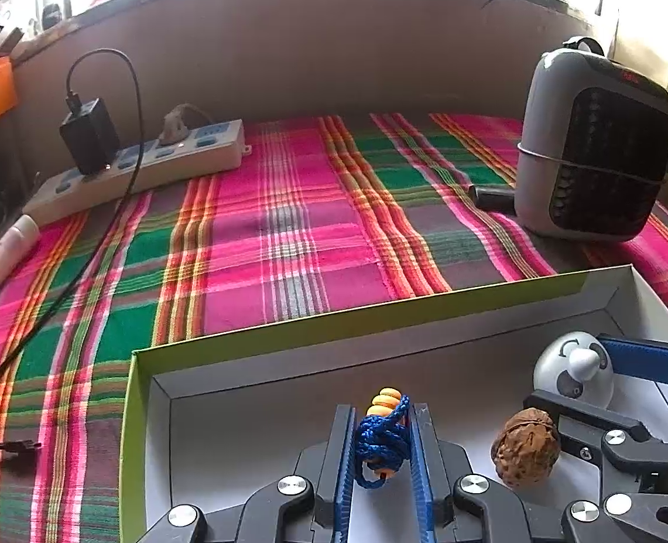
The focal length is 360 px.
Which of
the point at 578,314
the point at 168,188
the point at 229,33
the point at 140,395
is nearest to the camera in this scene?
the point at 140,395

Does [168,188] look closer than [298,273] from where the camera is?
No

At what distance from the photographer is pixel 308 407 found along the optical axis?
137mm

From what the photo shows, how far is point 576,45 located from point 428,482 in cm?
28.1

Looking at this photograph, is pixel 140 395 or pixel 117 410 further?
pixel 117 410

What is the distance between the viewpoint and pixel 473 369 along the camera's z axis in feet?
0.48

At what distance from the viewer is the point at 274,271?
20.1cm

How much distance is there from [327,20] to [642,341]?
1.516 ft

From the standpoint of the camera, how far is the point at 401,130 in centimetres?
37.5

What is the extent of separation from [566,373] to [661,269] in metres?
0.19

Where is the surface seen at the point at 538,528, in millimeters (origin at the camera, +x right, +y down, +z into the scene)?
(43, 55, 54)

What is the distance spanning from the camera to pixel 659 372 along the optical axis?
0.10 meters

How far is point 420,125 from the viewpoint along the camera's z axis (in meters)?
0.39

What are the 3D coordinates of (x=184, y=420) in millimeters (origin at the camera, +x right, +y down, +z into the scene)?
(-65, 60, 133)

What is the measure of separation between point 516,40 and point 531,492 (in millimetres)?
576

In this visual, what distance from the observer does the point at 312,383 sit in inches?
5.69

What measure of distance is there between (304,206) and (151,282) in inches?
4.53

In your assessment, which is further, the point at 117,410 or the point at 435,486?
the point at 117,410

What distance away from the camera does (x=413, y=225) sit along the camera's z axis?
232mm

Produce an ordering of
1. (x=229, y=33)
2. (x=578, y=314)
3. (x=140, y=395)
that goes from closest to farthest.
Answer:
(x=140, y=395), (x=578, y=314), (x=229, y=33)

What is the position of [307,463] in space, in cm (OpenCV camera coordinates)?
(-0.8, 4.8, 8.2)

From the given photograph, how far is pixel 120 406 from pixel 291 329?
0.10 meters

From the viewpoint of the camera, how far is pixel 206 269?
20.7 centimetres
